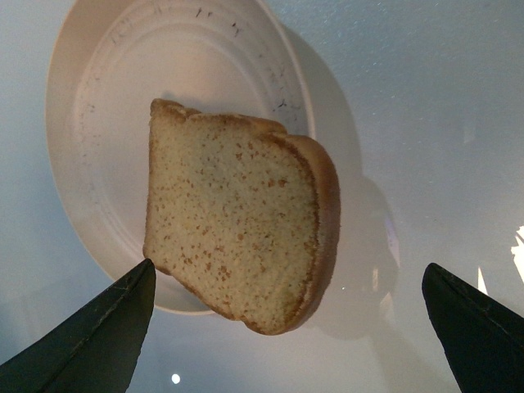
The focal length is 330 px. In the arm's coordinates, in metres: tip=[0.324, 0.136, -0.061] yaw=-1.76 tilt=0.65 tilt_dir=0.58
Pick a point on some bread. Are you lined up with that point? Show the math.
Bread: pixel (232, 222)
Spot straight below the gripper: (329, 246)
Offset right in the picture ≈ -0.056 m
Offset up in the picture ≈ 0.005 m
Picture right, in the arm's axes = (cos(yaw), sin(yaw)) = (cos(-1.76), sin(-1.76)) = (-0.188, -0.982)
Picture up, in the arm's axes = (-sin(yaw), cos(yaw)) = (0.982, -0.188)
Move = offset right × picture right + offset up × picture up = -0.056 × (-0.188, -0.982) + 0.005 × (0.982, -0.188) = (0.015, 0.054) m
Goal = tip + move = (0.324, 0.136) + (0.015, 0.054) = (0.339, 0.190) m
Distance to move = √(0.015² + 0.054²) = 0.056 m
Lined up (within 0.02 m)? 0.056 ≥ 0.02, so no
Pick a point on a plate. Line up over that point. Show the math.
Plate: pixel (106, 124)
Spot straight below the gripper: (329, 246)
Offset right in the picture ≈ -0.198 m
Offset up in the picture ≈ 0.070 m
Picture right, in the arm's axes = (cos(yaw), sin(yaw)) = (cos(-1.76), sin(-1.76)) = (-0.188, -0.982)
Picture up, in the arm's axes = (-sin(yaw), cos(yaw)) = (0.982, -0.188)
Move = offset right × picture right + offset up × picture up = -0.198 × (-0.188, -0.982) + 0.070 × (0.982, -0.188) = (0.106, 0.181) m
Goal = tip + move = (0.324, 0.136) + (0.106, 0.181) = (0.430, 0.317) m
Distance to move = √(0.106² + 0.181²) = 0.210 m
Lined up before the move (within 0.02 m)? 0.210 ≥ 0.02, so no
